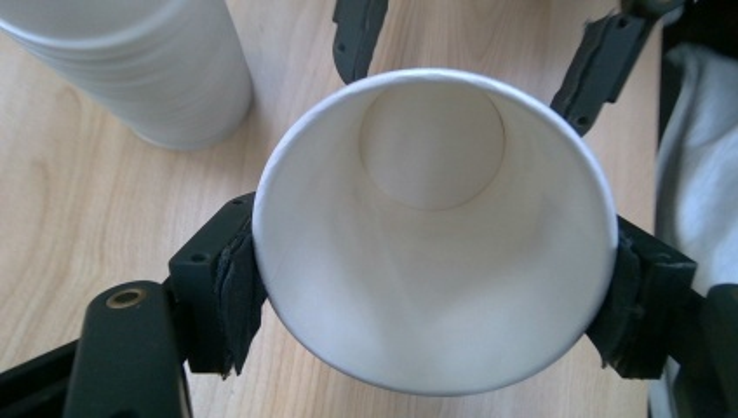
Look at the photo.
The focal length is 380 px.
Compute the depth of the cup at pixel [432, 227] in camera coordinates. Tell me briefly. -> Roughly 12.3 cm from the viewpoint.
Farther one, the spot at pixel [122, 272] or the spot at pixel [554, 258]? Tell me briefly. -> Looks like the spot at pixel [122, 272].
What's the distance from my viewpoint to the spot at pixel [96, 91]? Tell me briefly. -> Close to 14.3 cm.
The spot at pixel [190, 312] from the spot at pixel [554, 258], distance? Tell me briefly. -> Close to 7.6 cm.
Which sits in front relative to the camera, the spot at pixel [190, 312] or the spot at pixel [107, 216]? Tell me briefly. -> Looks like the spot at pixel [190, 312].
